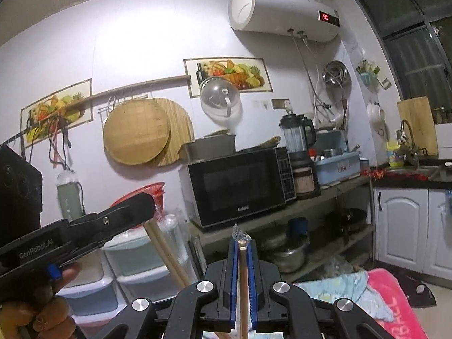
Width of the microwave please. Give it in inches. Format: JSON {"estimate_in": 10.9}
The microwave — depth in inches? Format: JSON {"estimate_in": 33.7}
